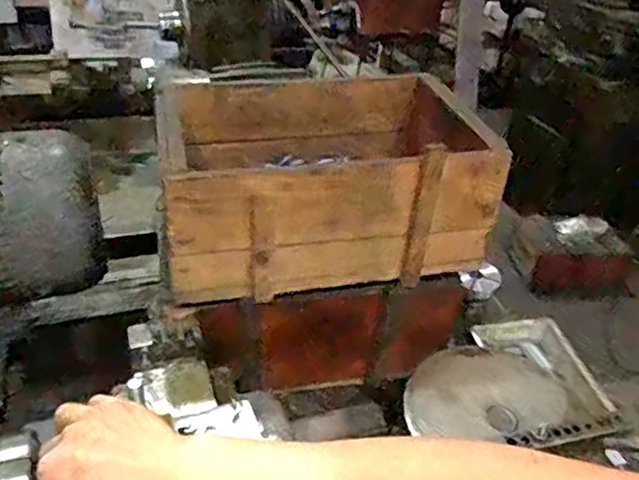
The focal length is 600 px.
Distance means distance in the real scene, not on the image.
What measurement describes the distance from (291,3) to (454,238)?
0.830m

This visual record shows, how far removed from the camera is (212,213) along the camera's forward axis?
571 mm

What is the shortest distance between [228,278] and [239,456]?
0.983 ft

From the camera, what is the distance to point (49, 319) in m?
0.857

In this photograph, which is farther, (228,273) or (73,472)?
(228,273)

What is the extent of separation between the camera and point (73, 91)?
119.0cm

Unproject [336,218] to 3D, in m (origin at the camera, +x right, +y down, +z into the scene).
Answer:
(0.018, -0.022, 0.617)

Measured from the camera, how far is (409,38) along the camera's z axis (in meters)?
2.614

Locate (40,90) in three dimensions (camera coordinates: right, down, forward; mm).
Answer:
(-553, -295, 1194)

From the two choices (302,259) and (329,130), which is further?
(329,130)

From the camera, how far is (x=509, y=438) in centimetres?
56.1

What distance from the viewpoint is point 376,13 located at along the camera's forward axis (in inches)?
97.84

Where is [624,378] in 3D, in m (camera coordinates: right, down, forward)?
(0.957, 0.433, 1.892)

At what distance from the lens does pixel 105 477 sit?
34.5 centimetres

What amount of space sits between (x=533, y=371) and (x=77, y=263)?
519 mm

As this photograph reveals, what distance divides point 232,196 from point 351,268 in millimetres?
167

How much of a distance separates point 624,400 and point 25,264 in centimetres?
184.3

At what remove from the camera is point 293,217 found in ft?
1.969

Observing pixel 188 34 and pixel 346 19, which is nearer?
pixel 188 34

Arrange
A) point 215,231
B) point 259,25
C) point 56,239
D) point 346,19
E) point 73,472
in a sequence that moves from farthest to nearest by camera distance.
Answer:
1. point 346,19
2. point 259,25
3. point 56,239
4. point 215,231
5. point 73,472

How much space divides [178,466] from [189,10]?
1120mm

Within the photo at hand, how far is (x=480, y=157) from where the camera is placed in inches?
24.04

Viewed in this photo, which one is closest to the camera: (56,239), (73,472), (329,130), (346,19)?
(73,472)
